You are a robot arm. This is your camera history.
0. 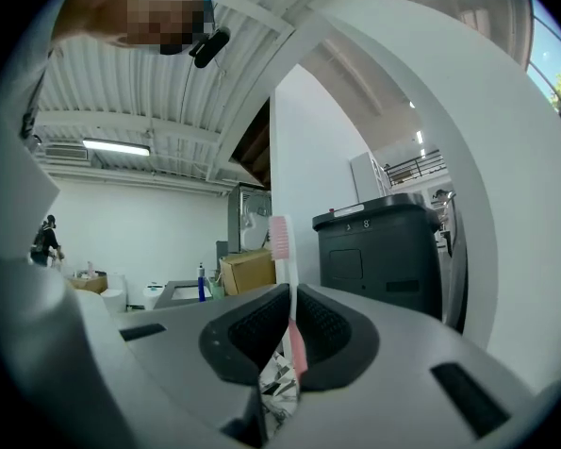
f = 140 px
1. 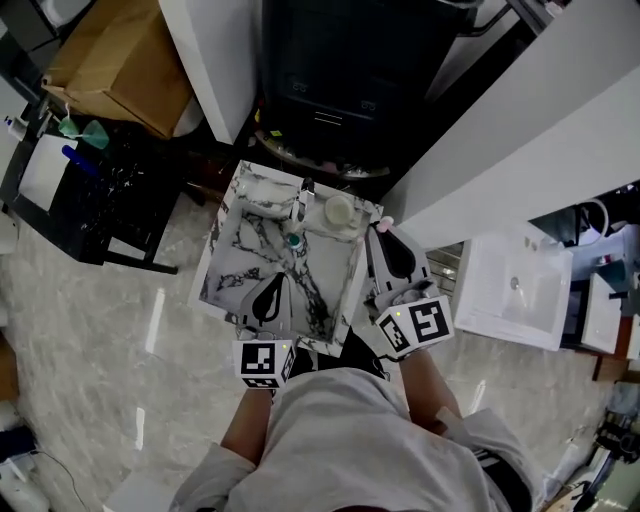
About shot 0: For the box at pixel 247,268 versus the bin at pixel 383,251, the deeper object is the box.
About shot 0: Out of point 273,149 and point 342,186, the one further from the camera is point 342,186.
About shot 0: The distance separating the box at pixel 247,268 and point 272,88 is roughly 159 centimetres.
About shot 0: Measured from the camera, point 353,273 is 53 centimetres away.
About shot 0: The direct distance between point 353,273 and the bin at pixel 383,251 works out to 15 centimetres.
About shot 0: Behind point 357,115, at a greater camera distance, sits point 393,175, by 64 centimetres.
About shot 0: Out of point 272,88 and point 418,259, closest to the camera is point 418,259.
